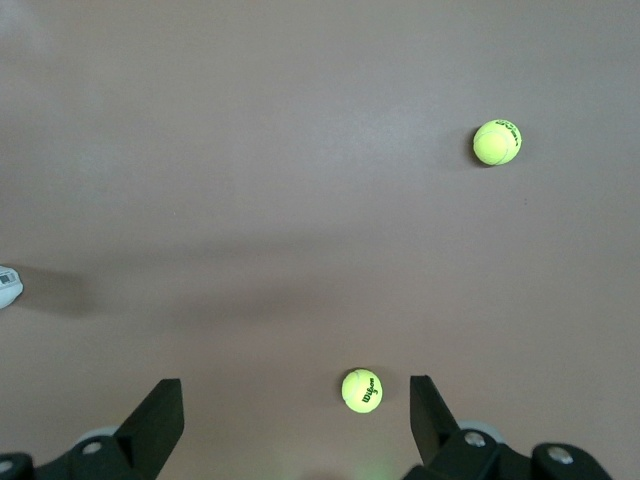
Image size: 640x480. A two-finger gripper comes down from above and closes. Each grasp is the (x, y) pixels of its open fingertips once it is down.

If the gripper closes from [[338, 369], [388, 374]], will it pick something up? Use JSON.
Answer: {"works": false, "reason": "slips"}

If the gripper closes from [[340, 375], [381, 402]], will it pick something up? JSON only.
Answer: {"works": true}

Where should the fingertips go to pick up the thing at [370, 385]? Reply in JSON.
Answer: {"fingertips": [[336, 391], [386, 384]]}

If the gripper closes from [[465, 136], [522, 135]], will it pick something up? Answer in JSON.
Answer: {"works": true}

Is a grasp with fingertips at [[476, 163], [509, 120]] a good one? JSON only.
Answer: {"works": true}

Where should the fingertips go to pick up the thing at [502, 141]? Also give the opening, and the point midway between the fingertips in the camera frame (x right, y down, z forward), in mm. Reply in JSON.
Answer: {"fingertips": [[489, 115], [498, 171]], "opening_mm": 86, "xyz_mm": [265, -152, 594]}

